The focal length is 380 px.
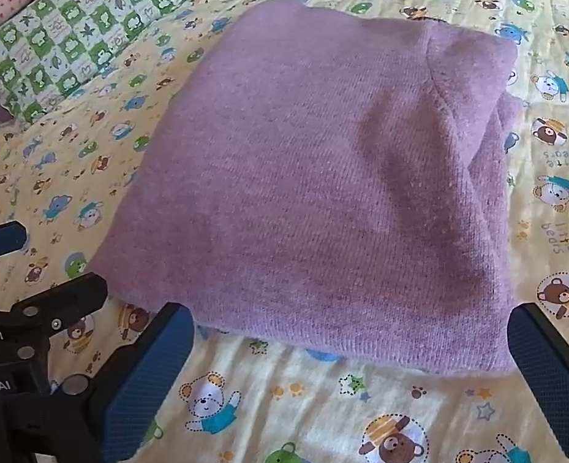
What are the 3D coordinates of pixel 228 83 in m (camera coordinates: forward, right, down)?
(0.223, -0.037, -0.092)

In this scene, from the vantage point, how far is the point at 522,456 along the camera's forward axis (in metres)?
0.113

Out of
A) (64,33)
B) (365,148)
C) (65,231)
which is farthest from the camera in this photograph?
(64,33)

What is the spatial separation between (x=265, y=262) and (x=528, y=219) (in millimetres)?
161

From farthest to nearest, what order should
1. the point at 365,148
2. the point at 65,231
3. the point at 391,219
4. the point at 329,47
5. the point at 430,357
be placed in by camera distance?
the point at 65,231, the point at 329,47, the point at 365,148, the point at 391,219, the point at 430,357

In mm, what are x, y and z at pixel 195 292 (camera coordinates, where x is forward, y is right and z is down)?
(173, -42, 29)

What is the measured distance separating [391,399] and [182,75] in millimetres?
390

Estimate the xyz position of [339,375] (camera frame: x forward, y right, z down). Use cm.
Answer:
(16.9, 2.4, 6.9)

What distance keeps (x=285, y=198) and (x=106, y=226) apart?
0.577ft

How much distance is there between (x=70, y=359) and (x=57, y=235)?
0.130m

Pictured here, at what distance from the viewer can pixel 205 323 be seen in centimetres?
17.7

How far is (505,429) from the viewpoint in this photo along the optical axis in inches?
4.91

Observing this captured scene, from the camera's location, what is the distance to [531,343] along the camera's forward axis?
8.1 cm

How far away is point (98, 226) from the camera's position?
0.275 m

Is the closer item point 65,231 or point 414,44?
point 414,44

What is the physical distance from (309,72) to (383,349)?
0.542 feet

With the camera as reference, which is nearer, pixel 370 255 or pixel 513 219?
pixel 370 255

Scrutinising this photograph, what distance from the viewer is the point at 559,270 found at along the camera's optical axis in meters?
0.162

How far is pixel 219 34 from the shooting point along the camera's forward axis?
409 millimetres

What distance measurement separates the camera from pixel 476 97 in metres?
0.173

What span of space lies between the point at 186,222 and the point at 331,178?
0.074 m

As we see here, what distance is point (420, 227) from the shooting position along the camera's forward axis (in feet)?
0.464
